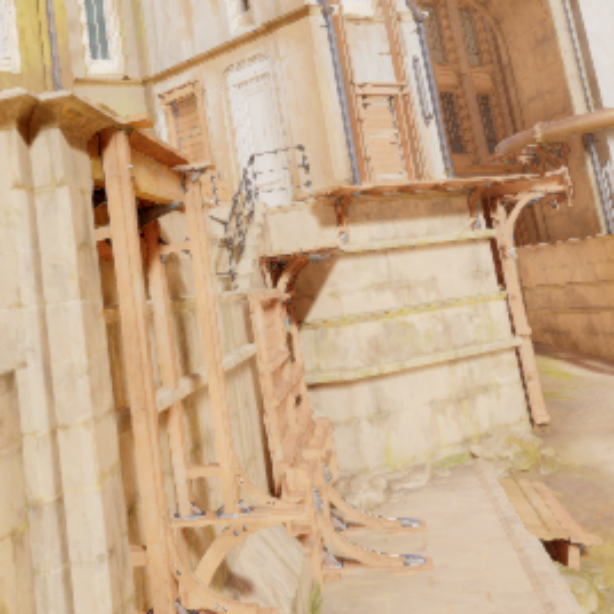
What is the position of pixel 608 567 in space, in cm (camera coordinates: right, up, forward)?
(372, -317, 1098)

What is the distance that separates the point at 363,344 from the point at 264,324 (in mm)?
3779

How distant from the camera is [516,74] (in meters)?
22.4

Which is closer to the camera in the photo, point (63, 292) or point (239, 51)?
point (63, 292)

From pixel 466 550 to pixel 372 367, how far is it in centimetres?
386

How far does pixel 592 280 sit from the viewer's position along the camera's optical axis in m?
20.5

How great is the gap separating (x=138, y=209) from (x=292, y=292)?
7585 millimetres

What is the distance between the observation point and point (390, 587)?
947cm

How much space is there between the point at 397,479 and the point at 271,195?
7.17m

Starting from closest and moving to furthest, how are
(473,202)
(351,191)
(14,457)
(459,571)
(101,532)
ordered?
(14,457), (101,532), (459,571), (351,191), (473,202)

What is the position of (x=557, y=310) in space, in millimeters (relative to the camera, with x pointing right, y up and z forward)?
(6652, 155, 21787)

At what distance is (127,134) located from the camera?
3.95 meters

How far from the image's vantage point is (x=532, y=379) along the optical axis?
16027 mm

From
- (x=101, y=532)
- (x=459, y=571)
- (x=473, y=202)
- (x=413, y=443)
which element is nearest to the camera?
(x=101, y=532)

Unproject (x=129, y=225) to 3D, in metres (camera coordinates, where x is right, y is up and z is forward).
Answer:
(-0.98, 0.45, 3.92)

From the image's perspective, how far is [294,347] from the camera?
13314 millimetres

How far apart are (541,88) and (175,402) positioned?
61.9ft

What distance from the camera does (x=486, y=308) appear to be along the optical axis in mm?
15517

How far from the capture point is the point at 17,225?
3.25 m

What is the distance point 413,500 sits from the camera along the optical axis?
12.8m

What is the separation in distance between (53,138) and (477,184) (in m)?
12.9

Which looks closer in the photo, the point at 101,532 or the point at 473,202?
the point at 101,532

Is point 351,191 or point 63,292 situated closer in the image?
point 63,292
